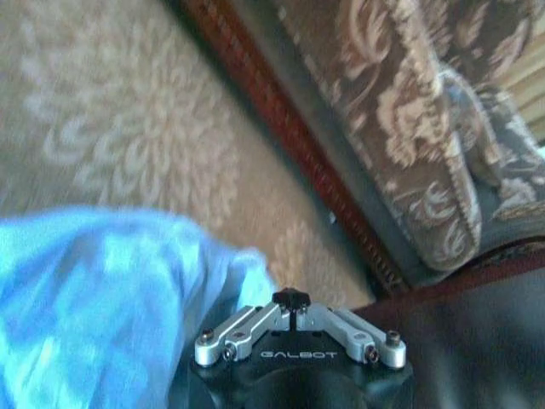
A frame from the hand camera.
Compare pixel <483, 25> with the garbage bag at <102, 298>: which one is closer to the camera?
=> the garbage bag at <102, 298>
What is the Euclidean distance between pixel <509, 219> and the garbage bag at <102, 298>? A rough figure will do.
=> 118 centimeters
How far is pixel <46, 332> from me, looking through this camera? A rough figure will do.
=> 14 centimeters
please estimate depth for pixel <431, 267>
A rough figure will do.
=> 96 centimeters
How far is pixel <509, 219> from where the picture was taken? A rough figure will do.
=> 94 centimeters
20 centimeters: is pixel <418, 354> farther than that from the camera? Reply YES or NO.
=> YES
